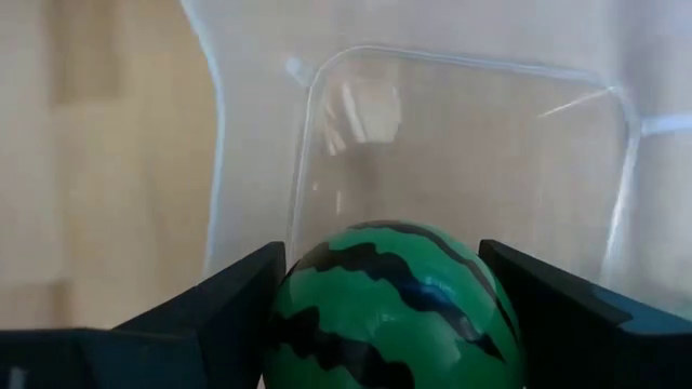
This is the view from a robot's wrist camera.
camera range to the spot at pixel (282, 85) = 0.13 m
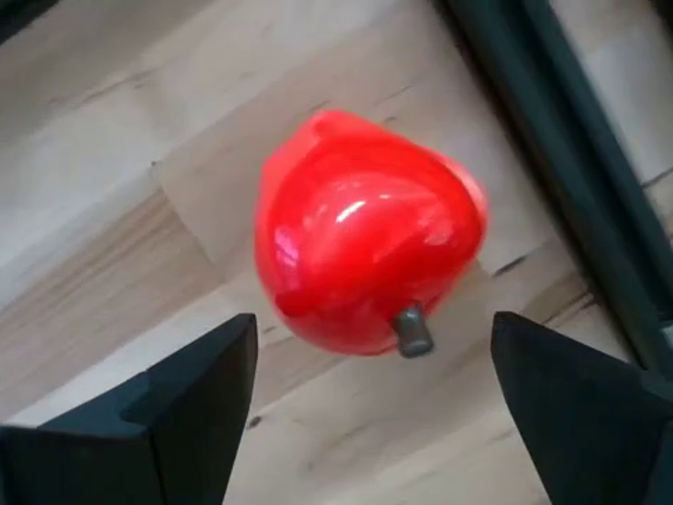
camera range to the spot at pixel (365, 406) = 0.16 m
